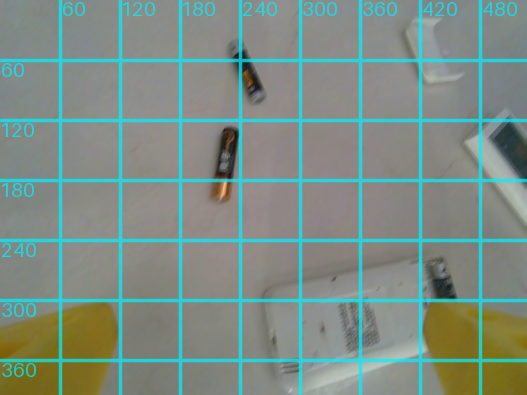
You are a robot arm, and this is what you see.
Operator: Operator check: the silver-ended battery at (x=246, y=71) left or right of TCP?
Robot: Left
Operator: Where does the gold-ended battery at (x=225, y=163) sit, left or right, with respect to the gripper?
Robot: Left
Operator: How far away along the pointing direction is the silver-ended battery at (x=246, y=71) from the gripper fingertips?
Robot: 5.9 inches
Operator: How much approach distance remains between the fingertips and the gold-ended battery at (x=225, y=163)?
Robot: 4.1 inches
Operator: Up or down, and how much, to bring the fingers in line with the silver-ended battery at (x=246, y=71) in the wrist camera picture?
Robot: Up 2.2 inches
